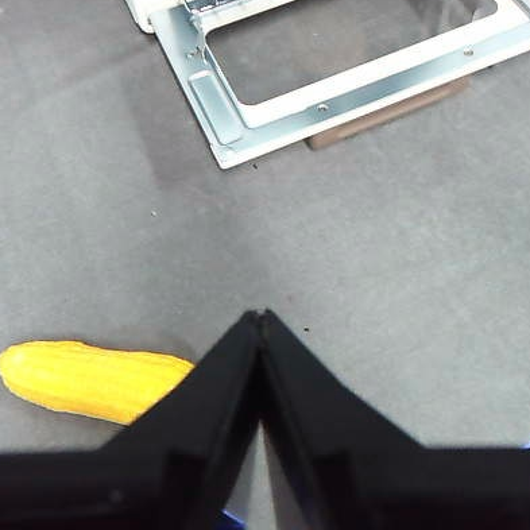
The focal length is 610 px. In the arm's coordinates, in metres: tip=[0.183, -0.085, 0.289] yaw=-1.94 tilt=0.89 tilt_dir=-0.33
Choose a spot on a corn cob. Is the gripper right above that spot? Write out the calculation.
Corn cob: at (93, 376)
Spot straight below the gripper: (283, 498)
Offset right in the image ~ -0.111 m
Offset up in the image ~ 0.063 m
Image right, in the arm's axes = (cos(yaw), sin(yaw)) = (cos(-1.94), sin(-1.94)) = (-0.361, -0.933)
Image up, in the arm's axes = (-sin(yaw), cos(yaw)) = (0.933, -0.361)
Move = offset right * image right + offset up * image up = -0.111 * (-0.361, -0.933) + 0.063 * (0.933, -0.361) = (0.099, 0.081) m
Goal = tip + move = (0.183, -0.085) + (0.099, 0.081) = (0.282, -0.004) m
Distance to move = sqrt(0.099**2 + 0.081**2) = 0.128 m
Lined up (within 0.02 m)? 0.128 >= 0.02, so no
